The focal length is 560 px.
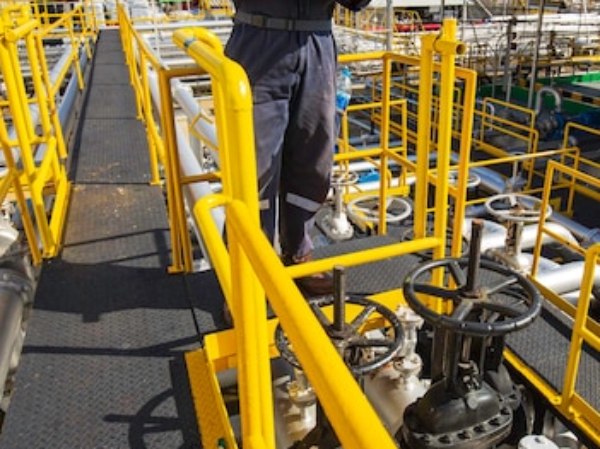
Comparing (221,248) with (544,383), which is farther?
(544,383)

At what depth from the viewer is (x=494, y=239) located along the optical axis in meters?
5.71

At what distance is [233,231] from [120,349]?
1796 millimetres

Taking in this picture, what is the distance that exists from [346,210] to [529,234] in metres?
2.08

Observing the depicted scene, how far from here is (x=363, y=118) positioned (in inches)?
558

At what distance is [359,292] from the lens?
3172mm

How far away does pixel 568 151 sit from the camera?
722 cm

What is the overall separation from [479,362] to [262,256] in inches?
55.5

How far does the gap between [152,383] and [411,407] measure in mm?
1147

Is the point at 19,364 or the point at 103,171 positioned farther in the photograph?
the point at 103,171

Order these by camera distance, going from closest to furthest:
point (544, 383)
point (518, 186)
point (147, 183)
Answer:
point (544, 383) < point (147, 183) < point (518, 186)

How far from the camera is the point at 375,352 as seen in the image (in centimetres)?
235

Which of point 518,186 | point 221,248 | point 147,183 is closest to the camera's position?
point 221,248

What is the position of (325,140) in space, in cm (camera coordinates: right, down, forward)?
(13, -42, 274)

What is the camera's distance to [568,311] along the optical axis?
3.68m

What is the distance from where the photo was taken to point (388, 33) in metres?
9.07

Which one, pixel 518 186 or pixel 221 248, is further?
pixel 518 186

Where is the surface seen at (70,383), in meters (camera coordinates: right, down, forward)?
(-1.00, 0.69, 2.58)

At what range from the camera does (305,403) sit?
7.92ft

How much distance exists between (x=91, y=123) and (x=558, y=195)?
699cm

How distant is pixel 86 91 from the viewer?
8.77 metres

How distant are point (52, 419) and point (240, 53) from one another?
1.72 meters

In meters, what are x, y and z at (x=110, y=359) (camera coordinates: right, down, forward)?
(-0.88, 0.62, 2.72)
